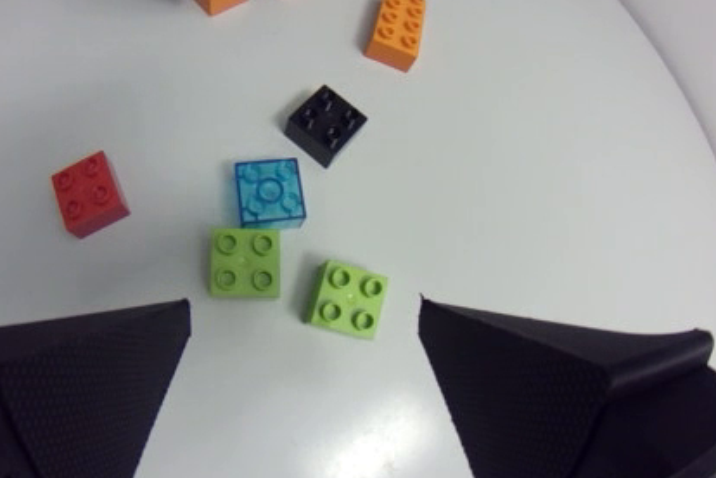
Prompt: the green brick seen at 242,246 how wide
No need to be exact.
Response: Around 30 mm.

Prompt: Give the depth of the orange brick seen at 400,21 relative to the camera. No need to be exact.
Response: Around 237 mm.

